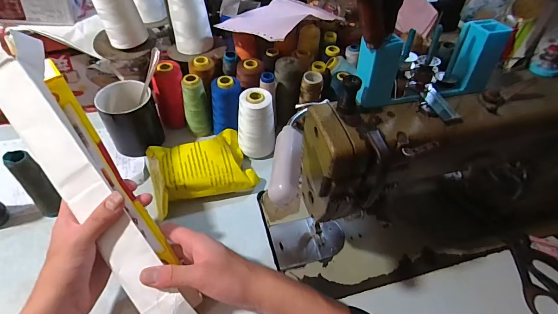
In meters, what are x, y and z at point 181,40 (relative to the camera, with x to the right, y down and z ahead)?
(-0.173, -0.207, 0.583)

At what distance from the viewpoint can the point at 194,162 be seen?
1.547 ft

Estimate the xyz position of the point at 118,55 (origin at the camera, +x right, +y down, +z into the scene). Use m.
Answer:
(-0.285, -0.180, 0.579)

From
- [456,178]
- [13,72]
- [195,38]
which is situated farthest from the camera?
[195,38]

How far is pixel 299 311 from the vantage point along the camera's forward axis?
1.058 ft

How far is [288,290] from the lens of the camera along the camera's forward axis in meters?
0.329

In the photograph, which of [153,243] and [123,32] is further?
[123,32]

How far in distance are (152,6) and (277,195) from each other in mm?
622

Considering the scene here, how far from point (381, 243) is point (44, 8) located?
0.832 meters

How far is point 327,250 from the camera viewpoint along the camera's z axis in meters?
0.440

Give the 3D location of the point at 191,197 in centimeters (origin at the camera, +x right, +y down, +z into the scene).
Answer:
(-12.7, 5.9, 47.2)

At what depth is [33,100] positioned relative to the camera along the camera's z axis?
324 millimetres

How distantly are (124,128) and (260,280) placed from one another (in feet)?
1.054

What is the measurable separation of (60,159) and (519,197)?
0.543 m

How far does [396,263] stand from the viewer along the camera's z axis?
435 mm

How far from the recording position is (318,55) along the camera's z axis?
613mm

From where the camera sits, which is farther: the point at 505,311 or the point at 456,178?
the point at 456,178

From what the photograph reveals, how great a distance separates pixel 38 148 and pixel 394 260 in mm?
434

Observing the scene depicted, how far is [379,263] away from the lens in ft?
1.421

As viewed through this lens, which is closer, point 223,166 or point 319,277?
point 319,277

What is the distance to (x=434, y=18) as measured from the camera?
0.618m

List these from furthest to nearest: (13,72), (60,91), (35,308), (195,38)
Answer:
(195,38) > (60,91) > (13,72) > (35,308)

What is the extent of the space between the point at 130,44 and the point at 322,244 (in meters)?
0.474
